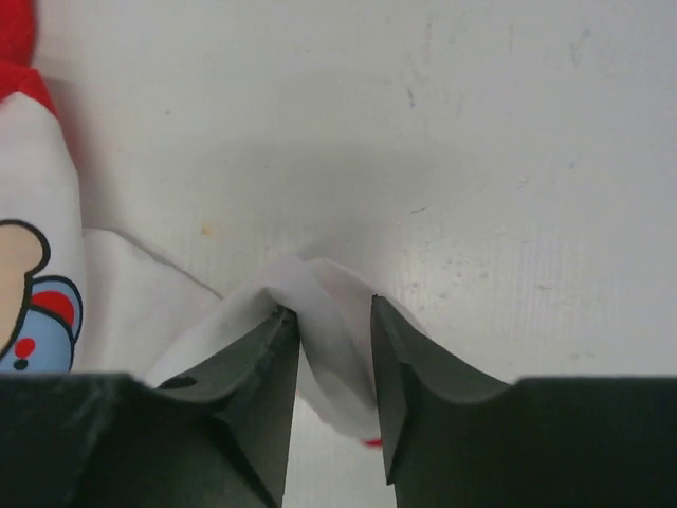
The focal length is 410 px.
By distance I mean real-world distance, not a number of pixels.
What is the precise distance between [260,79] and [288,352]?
0.673 ft

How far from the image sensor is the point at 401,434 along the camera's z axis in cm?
7.2

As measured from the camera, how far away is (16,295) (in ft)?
0.670

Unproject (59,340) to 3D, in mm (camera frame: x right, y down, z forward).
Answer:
(-145, 43, 211)

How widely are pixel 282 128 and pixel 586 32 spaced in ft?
0.630

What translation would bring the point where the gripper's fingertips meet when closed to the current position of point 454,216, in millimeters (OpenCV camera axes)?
(71, -42, 101)

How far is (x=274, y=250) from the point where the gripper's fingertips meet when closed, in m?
0.114

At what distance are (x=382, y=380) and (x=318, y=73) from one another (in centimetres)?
20.8

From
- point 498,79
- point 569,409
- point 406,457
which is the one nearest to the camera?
point 569,409

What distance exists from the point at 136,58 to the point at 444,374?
0.269 metres

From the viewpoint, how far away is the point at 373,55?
0.249m

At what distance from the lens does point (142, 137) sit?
0.832 ft

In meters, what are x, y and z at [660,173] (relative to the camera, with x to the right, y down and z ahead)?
(0.194, -0.051, 0.247)

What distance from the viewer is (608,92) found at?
0.246 metres

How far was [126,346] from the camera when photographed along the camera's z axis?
0.257 meters

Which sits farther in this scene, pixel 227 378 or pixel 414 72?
pixel 414 72

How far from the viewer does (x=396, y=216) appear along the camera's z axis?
252 mm

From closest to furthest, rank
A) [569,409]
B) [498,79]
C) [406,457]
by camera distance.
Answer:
[569,409] < [406,457] < [498,79]

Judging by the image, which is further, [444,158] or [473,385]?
[444,158]

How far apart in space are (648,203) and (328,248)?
19.7 centimetres

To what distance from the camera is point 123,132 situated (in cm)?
25.4

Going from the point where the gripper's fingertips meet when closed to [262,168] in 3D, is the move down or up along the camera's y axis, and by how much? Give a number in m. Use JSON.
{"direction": "up", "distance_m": 0.072}

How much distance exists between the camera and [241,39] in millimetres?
251

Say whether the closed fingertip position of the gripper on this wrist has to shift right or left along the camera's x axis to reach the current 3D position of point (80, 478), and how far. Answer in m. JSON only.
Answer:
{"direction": "left", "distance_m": 0.017}

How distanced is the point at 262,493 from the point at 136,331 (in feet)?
0.691

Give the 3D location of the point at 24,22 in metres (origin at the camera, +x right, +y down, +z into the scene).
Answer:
(-0.190, -0.141, 0.246)

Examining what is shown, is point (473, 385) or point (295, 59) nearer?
point (473, 385)
